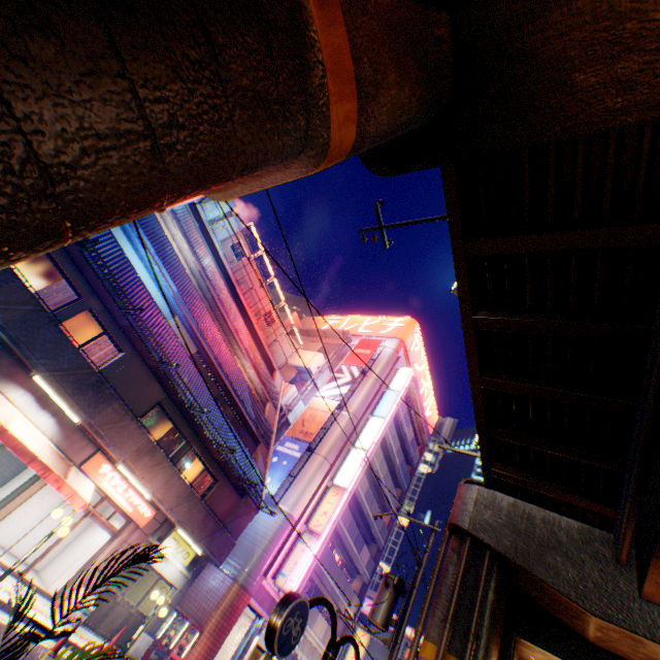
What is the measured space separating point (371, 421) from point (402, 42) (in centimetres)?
2781

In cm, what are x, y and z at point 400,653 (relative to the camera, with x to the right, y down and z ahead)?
(708, 3242, 3309)

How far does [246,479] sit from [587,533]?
45.3ft

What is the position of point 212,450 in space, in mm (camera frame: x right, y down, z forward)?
(-5830, 5984, 16438)

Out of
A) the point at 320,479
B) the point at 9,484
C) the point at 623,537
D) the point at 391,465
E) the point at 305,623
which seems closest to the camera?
the point at 305,623

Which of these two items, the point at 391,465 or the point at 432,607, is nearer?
the point at 432,607

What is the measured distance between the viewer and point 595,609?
729cm

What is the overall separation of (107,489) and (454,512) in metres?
12.8

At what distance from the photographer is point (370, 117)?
2.38m

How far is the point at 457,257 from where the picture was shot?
6.73m

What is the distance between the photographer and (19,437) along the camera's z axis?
403 inches

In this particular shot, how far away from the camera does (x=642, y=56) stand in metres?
2.70

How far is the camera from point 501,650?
8.20 m

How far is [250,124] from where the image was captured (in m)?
1.56

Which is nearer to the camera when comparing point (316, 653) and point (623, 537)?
point (623, 537)

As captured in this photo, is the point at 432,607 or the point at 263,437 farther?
the point at 263,437

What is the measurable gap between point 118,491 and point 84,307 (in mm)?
7367

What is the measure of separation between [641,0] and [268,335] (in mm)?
26387

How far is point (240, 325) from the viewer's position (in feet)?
73.4

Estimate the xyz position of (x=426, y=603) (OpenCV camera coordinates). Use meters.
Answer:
(2.67, 7.58, 9.13)

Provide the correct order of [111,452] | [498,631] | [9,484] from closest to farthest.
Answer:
[498,631] → [111,452] → [9,484]

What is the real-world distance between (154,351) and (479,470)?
3192 inches

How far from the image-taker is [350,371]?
30.8 metres
